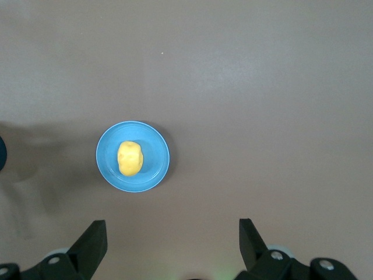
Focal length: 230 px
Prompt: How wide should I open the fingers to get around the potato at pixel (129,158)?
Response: 2.6 inches

